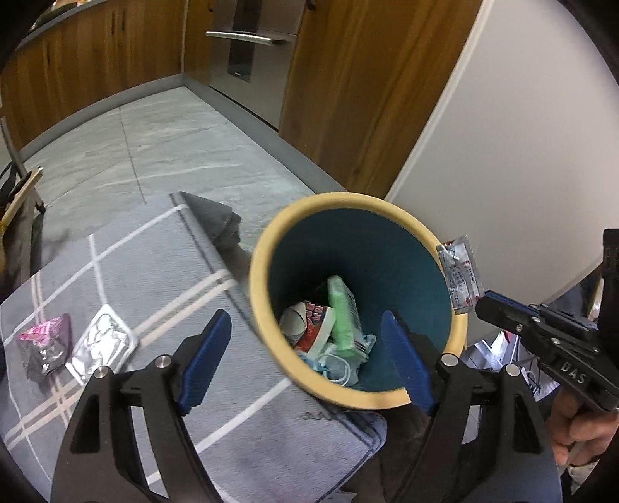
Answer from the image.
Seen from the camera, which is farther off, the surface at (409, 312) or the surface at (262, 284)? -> surface at (409, 312)
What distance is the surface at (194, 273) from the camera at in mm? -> 247
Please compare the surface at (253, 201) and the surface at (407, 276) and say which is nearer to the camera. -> surface at (407, 276)
